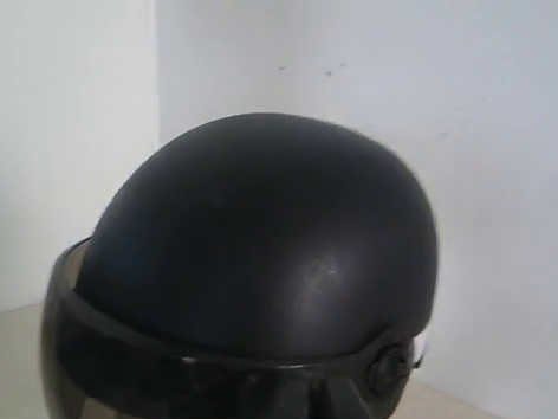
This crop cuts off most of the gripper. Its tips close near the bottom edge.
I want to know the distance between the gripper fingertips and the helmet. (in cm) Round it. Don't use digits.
Eighteen centimetres
